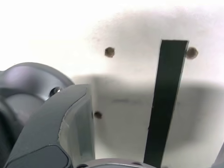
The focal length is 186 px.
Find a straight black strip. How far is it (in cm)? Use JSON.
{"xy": [167, 97], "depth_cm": 16.8}
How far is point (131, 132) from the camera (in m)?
0.196
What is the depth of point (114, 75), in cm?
16.8
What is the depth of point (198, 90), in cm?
15.8
